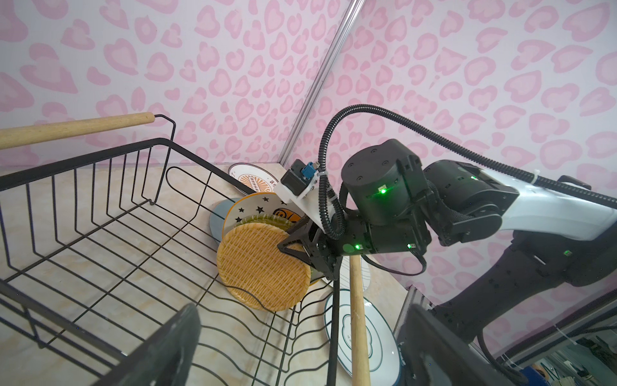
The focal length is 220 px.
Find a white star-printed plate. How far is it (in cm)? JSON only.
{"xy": [258, 203], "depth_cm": 40.3}
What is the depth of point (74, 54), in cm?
40.1
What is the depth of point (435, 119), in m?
0.699
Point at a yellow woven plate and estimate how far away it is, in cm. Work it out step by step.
Position in the image: (271, 275)
Opposite edges: (234, 227), (288, 307)
Apparent span = √((288 − 234)² + (307 − 227)²) = 97 px
Physical span ≈ 18.0 cm
Depth = focal length × physical span ÷ apparent span = 220 × 18.0 ÷ 97 = 40.8 cm
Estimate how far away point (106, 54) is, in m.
0.433
